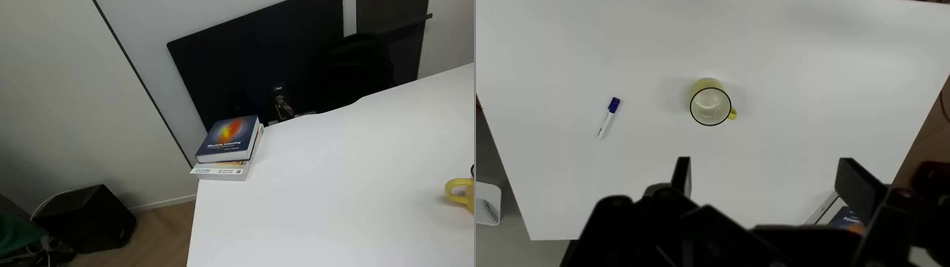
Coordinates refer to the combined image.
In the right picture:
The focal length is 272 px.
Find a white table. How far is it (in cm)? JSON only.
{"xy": [569, 185], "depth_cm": 81.5}
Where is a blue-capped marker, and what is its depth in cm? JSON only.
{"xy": [608, 116], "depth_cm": 71.0}
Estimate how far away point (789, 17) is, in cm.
62.9
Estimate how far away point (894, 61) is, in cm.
71.6
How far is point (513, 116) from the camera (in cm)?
68.4
